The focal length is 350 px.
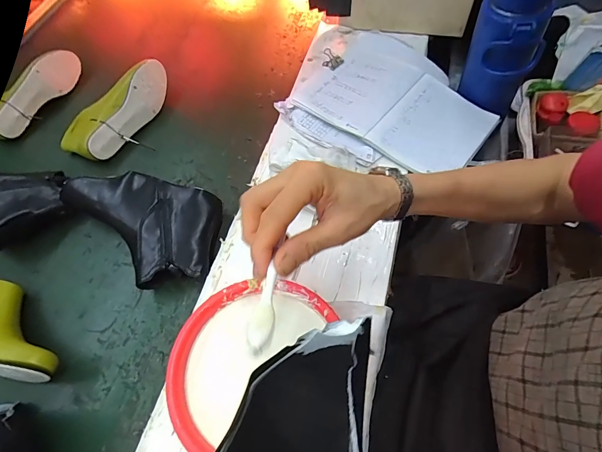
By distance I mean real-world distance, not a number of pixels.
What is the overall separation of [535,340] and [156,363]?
445mm

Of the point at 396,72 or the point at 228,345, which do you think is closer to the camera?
the point at 228,345

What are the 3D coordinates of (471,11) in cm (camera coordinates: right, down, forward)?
(32.5, -40.9, 66.1)

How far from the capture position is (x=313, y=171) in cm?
26.5

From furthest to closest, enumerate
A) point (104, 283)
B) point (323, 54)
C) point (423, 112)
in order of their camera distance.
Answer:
1. point (323, 54)
2. point (423, 112)
3. point (104, 283)

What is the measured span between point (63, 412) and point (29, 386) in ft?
0.218

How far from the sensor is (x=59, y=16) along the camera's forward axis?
928mm

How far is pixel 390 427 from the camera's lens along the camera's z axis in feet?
1.441

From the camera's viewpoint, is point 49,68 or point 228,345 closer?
point 228,345

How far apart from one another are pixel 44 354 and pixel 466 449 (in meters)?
0.532

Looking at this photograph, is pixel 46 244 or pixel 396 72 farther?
pixel 396 72

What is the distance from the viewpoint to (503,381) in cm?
29.7

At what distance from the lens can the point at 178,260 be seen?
497mm

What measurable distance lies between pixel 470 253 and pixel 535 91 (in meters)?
0.315

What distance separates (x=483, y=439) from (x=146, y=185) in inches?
22.31

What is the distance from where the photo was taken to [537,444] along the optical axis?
23.7cm

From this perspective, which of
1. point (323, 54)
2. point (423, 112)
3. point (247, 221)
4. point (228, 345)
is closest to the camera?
point (247, 221)

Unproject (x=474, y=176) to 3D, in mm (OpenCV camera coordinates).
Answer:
(173, -50, 345)

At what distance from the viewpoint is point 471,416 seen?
0.418 meters

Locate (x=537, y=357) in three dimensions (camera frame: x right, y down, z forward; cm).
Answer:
(18.3, 10.1, 26.8)

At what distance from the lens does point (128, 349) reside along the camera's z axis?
49.0 centimetres

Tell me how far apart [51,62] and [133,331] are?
616 mm

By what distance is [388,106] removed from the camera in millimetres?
596
